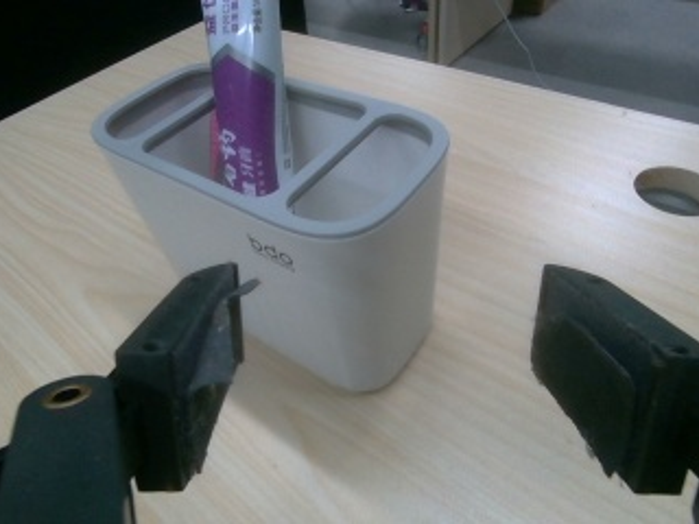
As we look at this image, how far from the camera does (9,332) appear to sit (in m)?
0.279

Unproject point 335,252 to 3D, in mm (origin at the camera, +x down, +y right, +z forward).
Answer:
(-3, -4, 150)

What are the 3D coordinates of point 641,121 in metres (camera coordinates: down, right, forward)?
(-0.109, 0.225, 0.367)

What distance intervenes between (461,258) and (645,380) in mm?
222

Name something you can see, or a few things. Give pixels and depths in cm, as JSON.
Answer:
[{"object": "holder", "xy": [320, 271], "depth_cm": 16.0}]

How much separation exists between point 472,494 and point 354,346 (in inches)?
3.14

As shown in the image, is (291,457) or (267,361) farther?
(267,361)

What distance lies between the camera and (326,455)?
21.5 centimetres

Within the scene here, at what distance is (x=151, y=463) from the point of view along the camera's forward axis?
6.8 cm

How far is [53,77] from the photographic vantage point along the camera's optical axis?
1.817ft

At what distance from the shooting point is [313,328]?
19.7cm

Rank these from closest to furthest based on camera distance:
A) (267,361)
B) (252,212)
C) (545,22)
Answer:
(252,212) → (267,361) → (545,22)

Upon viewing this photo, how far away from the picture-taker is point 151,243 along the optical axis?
1.048 ft

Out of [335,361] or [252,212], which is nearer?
[252,212]

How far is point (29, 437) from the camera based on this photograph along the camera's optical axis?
0.178 feet

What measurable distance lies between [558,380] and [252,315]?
169mm

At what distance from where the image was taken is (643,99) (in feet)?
5.230

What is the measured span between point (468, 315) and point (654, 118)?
0.246 m
